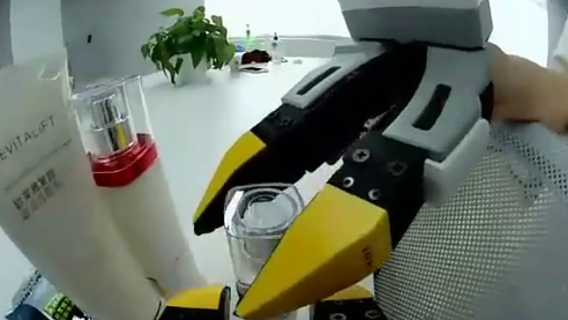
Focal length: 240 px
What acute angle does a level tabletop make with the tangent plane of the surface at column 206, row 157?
~0 degrees
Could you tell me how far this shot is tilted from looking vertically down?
~61 degrees
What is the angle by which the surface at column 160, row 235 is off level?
~90 degrees
